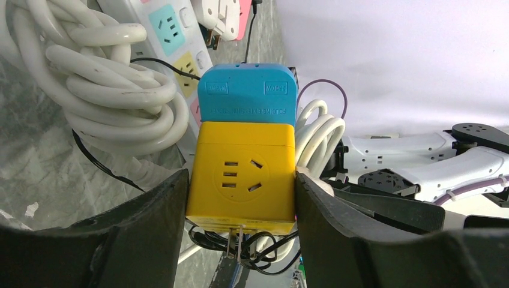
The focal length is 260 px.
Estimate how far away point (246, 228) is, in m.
0.146
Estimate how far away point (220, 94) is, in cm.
16.9
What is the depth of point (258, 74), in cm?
16.4
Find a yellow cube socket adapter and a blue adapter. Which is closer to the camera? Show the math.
Yellow cube socket adapter: at (240, 193), depth ≈ 13.1 cm
Blue adapter: at (246, 91), depth ≈ 16.7 cm
Comparison: 13.1 < 16.7
Answer: yellow cube socket adapter
